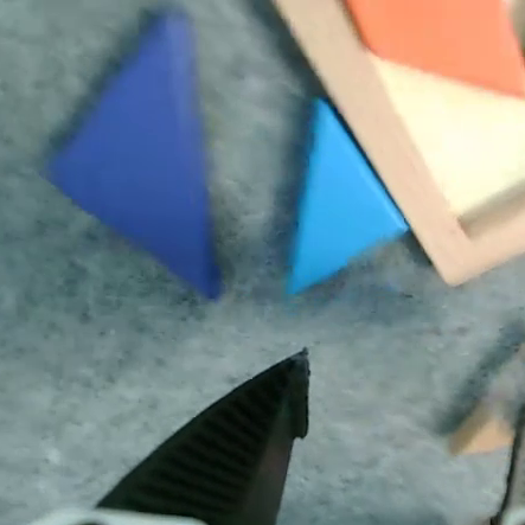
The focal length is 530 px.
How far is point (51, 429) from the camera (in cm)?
16.8
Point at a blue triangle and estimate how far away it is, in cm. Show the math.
Pixel: (132, 165)
Endpoints: (50, 169), (202, 153)
Apparent size = sqrt((202 - 50)^2 + (169 - 153)^2) = 153 px
Physical size ≈ 3.3 cm
Distance from the camera = focal length * physical size / apparent size = 530 * 3.3 / 153 = 11.4 cm
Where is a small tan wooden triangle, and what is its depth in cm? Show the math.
Pixel: (485, 431)
Endpoints: (463, 422), (492, 450)
Apparent size = sqrt((492 - 463)^2 + (450 - 422)^2) = 40 px
Physical size ≈ 1.2 cm
Distance from the camera = focal length * physical size / apparent size = 530 * 1.2 / 40 = 15.9 cm
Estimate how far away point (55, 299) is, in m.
0.143
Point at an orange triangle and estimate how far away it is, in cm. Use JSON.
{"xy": [463, 40], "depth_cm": 10.1}
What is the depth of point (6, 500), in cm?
18.7
